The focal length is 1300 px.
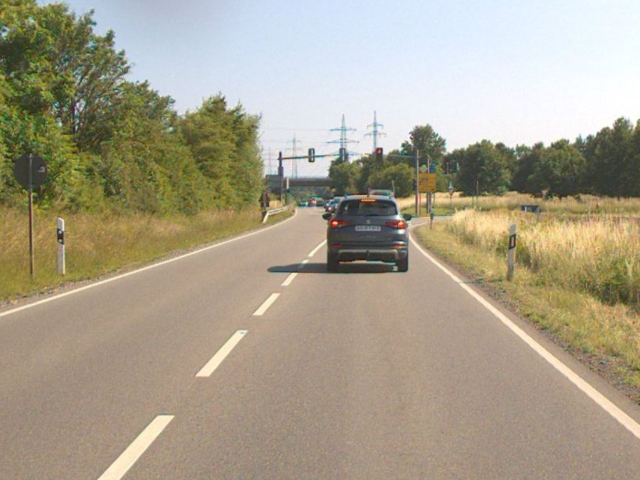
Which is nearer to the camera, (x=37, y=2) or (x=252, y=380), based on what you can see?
(x=252, y=380)

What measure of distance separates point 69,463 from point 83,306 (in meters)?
10.9

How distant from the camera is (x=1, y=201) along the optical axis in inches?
1478

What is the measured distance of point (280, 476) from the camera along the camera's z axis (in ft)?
23.9

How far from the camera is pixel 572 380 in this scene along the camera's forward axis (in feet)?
36.4

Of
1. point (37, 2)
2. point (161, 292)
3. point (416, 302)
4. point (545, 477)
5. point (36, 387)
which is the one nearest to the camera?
point (545, 477)

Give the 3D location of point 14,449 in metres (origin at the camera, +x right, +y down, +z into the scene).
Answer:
(-1.88, 1.22, 8.13)

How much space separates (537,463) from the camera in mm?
7608

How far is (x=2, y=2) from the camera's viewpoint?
35178 mm

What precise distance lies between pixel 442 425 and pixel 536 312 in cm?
906

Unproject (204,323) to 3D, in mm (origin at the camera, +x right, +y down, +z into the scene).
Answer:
(-1422, 973, 16158)

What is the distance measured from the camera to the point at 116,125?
154 feet

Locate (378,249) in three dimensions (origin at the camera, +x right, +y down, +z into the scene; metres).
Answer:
(1.25, 0.18, 27.24)

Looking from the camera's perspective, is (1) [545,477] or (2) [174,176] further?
(2) [174,176]

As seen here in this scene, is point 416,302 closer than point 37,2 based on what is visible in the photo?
Yes

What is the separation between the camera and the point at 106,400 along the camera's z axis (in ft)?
32.5

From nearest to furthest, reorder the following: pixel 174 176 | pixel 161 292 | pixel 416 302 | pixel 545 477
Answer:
pixel 545 477
pixel 416 302
pixel 161 292
pixel 174 176

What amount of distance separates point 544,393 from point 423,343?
145 inches

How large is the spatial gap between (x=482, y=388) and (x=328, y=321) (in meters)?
6.01

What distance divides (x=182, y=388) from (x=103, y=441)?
7.64 ft

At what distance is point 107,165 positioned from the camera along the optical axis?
157 ft

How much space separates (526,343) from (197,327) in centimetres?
403

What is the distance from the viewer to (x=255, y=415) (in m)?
9.30
